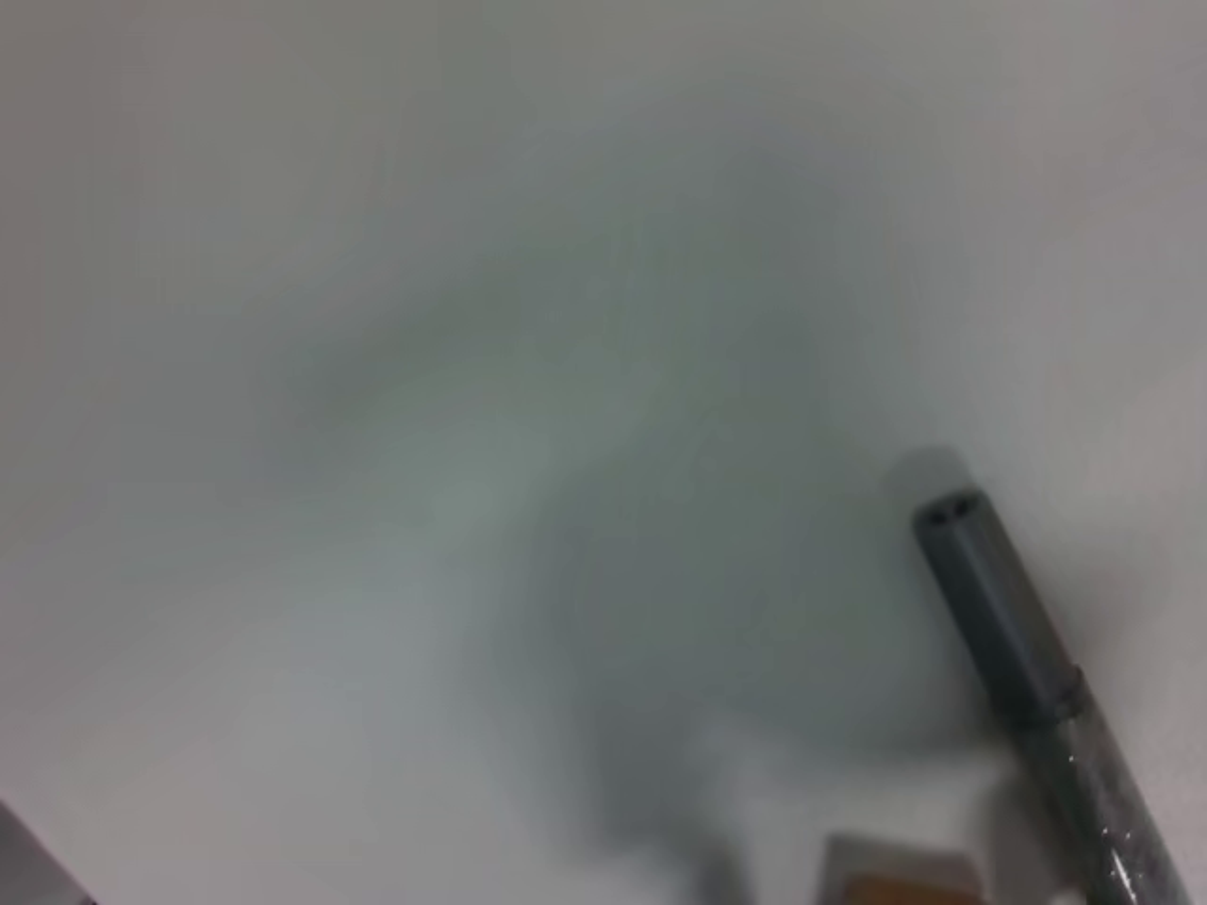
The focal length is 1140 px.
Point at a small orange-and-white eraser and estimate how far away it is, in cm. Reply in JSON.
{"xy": [900, 873], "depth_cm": 18.2}
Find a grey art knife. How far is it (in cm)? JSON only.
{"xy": [1019, 651], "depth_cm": 15.8}
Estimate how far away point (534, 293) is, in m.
0.17
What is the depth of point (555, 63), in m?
0.16
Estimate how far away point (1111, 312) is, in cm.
16.0
